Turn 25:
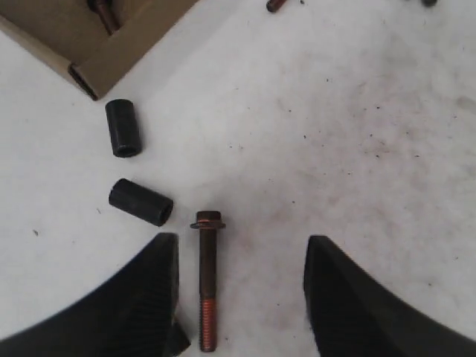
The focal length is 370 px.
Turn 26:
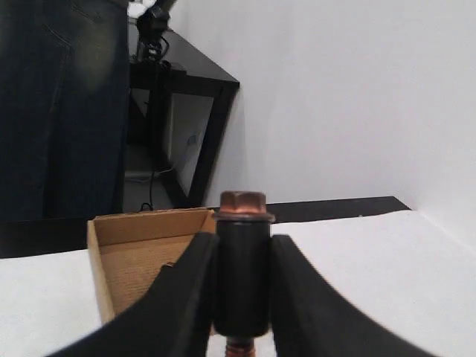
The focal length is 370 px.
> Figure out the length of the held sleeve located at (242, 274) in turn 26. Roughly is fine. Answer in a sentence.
Tip to tip, the held sleeve located at (242, 274) in turn 26 measures about 3 centimeters.
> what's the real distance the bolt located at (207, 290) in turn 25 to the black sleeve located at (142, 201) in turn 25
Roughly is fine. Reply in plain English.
Straight-line distance, the bolt located at (207, 290) in turn 25 to the black sleeve located at (142, 201) in turn 25: 6 centimeters.
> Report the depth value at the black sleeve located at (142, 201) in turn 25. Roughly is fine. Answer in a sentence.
The black sleeve located at (142, 201) in turn 25 is at a depth of 21 centimeters.
